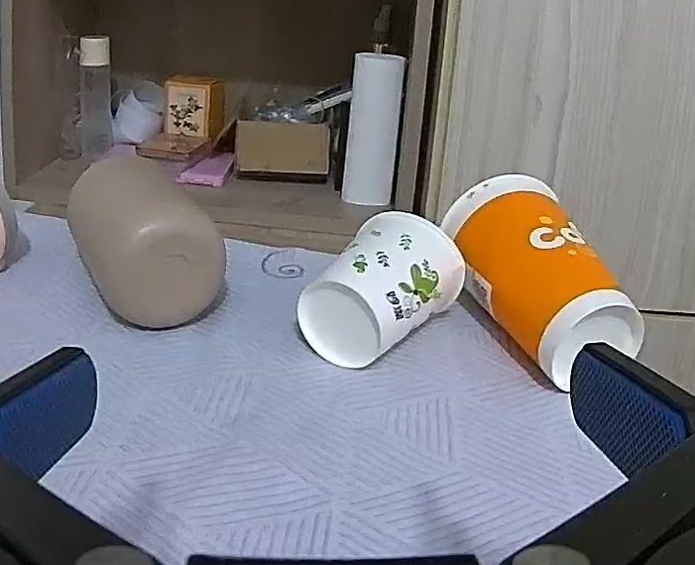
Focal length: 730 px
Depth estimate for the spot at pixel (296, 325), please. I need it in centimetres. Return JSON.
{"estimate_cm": 44.1}
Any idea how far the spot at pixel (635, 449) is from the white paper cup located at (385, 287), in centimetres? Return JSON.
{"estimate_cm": 28.0}
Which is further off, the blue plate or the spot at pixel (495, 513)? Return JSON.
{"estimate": null}
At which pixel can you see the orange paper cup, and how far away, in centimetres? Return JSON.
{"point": [543, 278], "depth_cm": 40.3}
